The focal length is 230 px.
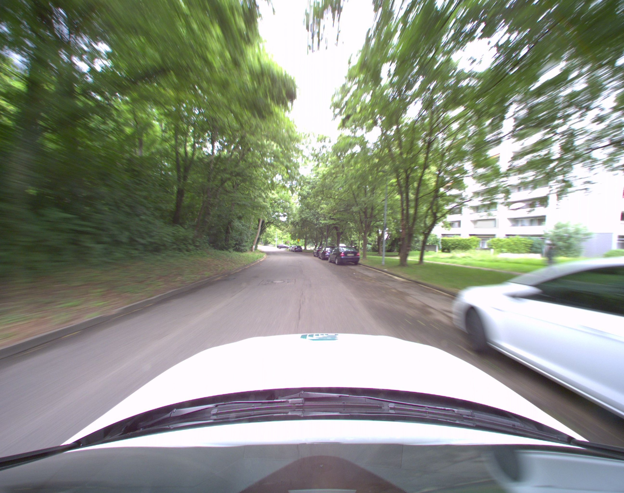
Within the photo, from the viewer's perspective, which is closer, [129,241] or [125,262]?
[125,262]

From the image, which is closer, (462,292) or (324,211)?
(462,292)

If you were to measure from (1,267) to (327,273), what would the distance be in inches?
418

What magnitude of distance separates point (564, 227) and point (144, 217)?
38826mm

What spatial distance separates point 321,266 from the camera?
55.8ft

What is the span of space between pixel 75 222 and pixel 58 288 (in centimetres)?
271

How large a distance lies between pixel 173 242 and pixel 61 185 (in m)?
4.42

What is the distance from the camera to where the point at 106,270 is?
712 cm

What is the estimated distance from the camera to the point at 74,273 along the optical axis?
620 centimetres

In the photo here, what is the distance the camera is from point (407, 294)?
7.01 m

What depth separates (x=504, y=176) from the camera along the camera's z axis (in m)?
11.3

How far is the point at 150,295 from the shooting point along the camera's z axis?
6.48 meters

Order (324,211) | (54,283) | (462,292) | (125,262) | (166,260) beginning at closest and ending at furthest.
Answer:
1. (462,292)
2. (54,283)
3. (125,262)
4. (166,260)
5. (324,211)

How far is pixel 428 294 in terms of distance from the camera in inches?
275

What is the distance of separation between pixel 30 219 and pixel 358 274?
1127 cm

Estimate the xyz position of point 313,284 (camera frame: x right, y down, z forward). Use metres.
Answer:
(-0.11, 1.50, 9.00)

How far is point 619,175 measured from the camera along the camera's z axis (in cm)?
1284

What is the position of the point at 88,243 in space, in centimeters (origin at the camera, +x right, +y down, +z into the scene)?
(-787, -7, 806)

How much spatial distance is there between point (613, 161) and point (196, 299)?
21.0 meters

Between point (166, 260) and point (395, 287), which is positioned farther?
point (166, 260)

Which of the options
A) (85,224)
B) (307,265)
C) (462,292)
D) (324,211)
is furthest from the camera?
(324,211)

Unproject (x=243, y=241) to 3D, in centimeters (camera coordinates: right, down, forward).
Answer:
(-933, -42, 3009)

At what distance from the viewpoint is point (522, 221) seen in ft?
122
